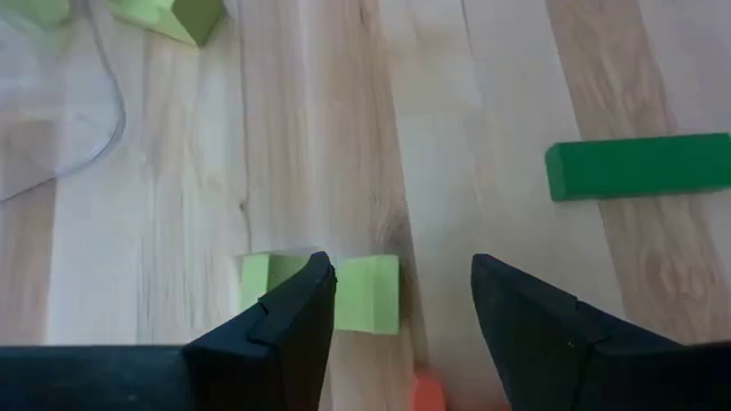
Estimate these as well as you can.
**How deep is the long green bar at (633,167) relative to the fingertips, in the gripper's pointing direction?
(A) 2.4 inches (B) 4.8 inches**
A

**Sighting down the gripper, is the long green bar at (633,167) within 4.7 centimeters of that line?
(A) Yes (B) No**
B

